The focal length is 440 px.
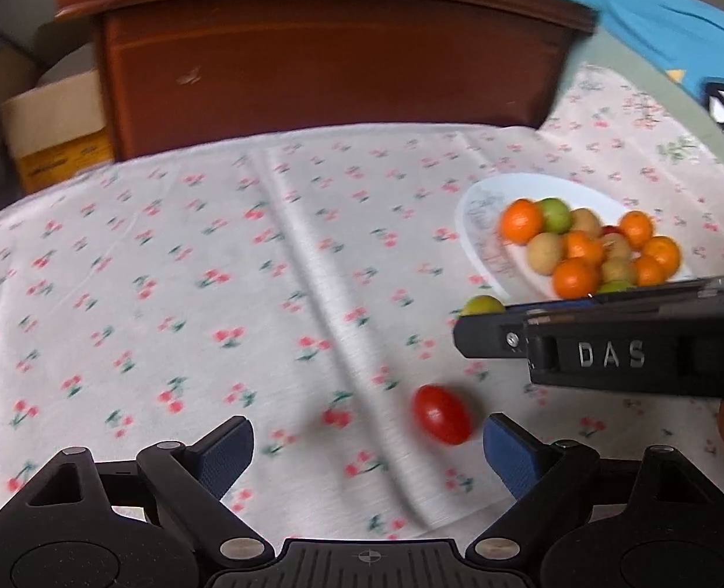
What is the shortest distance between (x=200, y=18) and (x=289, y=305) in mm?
222

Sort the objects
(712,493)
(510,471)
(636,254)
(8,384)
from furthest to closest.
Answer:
(636,254) → (8,384) → (510,471) → (712,493)

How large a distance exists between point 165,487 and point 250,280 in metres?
0.172

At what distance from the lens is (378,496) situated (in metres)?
0.162

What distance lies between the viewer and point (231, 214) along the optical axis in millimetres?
279

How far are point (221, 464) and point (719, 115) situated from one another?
1.397ft

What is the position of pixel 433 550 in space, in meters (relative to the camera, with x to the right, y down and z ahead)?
(0.011, 0.040, 0.058)

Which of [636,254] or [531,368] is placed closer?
[531,368]

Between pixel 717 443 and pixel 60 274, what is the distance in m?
0.415

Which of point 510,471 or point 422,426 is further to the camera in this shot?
point 422,426

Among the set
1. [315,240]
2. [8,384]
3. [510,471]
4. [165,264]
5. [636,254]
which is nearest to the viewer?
[510,471]

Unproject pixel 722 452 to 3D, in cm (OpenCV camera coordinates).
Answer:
(21.3, 9.1, 17.8)

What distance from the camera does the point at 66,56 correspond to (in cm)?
44.4

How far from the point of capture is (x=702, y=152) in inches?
11.02

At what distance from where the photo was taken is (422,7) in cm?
30.5

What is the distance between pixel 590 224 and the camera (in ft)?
0.921

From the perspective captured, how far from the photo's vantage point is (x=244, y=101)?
319mm

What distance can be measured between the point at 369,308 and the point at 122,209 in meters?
0.193

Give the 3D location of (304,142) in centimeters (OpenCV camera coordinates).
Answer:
(-4.9, -12.8, 35.2)

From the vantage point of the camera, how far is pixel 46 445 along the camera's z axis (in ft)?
0.496

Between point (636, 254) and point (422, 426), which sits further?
point (636, 254)

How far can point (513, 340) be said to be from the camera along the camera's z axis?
161mm

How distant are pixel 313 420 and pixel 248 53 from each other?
0.271 metres
